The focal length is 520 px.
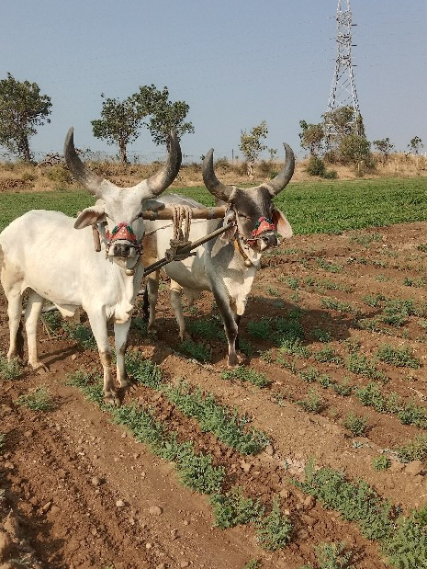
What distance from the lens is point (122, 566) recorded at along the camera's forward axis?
3.78m

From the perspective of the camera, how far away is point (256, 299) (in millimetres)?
10034

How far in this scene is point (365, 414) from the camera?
5.92 m

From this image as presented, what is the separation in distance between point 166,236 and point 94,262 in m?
1.91

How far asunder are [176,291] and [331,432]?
12.2 feet

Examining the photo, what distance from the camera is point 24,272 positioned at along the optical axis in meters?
6.71

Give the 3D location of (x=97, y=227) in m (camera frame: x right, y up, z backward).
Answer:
(-1.28, 0.63, -5.70)

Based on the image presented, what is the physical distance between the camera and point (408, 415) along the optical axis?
225 inches

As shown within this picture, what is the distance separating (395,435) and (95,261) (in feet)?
12.3

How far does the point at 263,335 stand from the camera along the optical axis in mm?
8112

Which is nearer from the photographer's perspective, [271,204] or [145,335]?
[271,204]

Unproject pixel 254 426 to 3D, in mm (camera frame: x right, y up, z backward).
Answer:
(426, -1464, -5447)

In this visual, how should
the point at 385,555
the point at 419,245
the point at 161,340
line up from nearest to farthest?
the point at 385,555 → the point at 161,340 → the point at 419,245

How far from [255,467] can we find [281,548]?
100 centimetres

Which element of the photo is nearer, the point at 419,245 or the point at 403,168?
the point at 419,245

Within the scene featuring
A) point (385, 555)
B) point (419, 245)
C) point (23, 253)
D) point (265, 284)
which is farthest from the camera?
point (419, 245)

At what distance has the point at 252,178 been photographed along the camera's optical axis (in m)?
48.1

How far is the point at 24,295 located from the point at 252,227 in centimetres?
346

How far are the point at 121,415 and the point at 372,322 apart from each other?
4.82 m

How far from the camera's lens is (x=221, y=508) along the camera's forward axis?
4.24m

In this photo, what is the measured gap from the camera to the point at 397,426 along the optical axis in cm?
565

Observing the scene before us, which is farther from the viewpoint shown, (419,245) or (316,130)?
(316,130)

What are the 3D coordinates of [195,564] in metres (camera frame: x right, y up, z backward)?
(-0.14, -2.04, -3.84)
